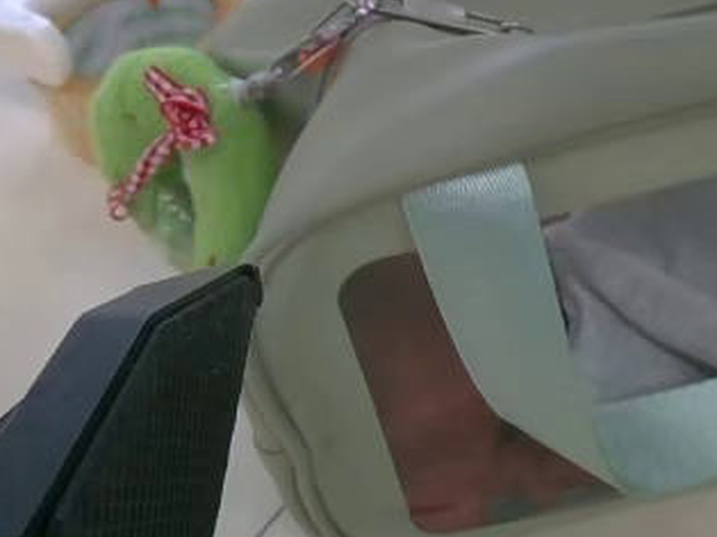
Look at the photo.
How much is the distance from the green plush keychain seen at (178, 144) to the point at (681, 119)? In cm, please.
13.0 cm
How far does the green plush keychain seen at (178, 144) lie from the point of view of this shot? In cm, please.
24.0 cm
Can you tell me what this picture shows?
A pale bag with light straps and a see-through window lies on a light surface, with a green plush charm with a red and white checked bow hanging from a metal clip, and a dark gripper part in the lower left corner.
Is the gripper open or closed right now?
I can't tell, because only one dark part of what seems to be the gripper is in view.
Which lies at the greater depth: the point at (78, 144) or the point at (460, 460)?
the point at (78, 144)
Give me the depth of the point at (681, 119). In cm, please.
16.8 cm
